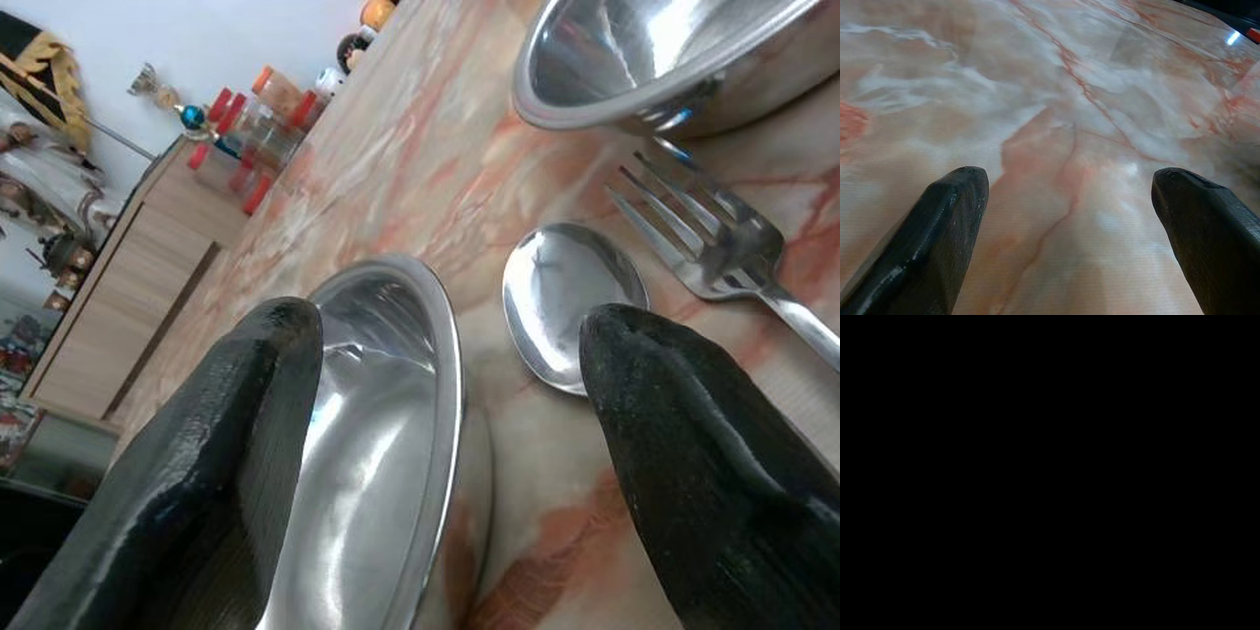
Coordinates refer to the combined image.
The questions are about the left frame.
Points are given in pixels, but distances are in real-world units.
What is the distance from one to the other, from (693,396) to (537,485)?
0.08 metres

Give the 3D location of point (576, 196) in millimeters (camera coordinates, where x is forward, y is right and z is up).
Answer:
(189, 57, 40)

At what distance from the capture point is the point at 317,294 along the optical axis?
20.9 centimetres

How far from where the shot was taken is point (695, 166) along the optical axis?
141 millimetres

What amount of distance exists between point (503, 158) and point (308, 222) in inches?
11.84

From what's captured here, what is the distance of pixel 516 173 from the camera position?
234 millimetres

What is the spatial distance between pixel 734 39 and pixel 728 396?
0.07 meters

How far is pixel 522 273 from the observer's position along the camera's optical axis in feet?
0.52

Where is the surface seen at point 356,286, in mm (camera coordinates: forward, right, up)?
(189, -22, 7)

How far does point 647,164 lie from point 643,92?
0.04 meters

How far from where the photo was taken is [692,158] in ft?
0.47

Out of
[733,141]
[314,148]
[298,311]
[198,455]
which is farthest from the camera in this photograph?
[314,148]

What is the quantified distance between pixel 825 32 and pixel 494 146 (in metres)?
0.17

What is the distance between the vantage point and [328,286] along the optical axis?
20.4cm

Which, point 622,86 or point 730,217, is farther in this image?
point 622,86

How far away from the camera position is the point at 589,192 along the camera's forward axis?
18.3 centimetres

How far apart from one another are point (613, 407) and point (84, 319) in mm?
1314

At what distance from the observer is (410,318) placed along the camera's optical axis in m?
0.17

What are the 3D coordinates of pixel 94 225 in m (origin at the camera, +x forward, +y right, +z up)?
(1.320, -0.819, 0.208)

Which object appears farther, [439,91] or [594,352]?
[439,91]

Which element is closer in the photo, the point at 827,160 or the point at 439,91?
the point at 827,160

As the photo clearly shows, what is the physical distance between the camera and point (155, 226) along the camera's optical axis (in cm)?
109.0

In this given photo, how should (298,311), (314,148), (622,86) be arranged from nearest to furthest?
(298,311), (622,86), (314,148)
